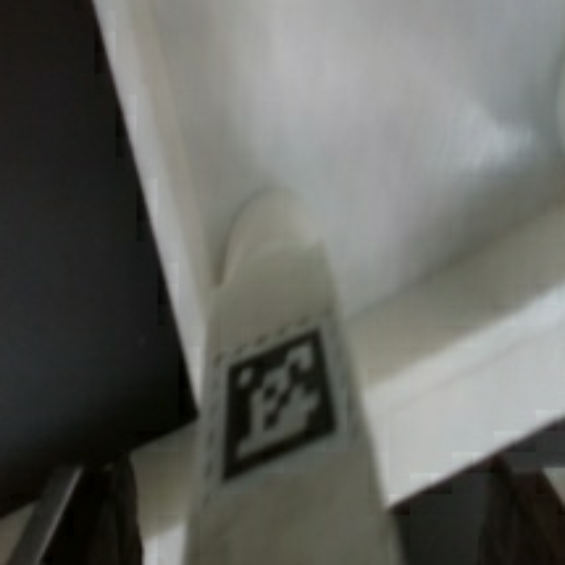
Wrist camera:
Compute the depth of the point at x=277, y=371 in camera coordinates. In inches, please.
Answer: Roughly 3.3 inches.
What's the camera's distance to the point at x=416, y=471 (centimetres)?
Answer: Roughly 13.5 centimetres.
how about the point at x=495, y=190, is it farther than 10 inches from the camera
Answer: No.
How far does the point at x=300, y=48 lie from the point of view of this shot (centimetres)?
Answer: Roughly 12.7 centimetres.
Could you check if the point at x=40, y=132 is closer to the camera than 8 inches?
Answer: Yes.
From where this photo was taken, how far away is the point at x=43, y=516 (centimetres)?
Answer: Roughly 7.1 centimetres.
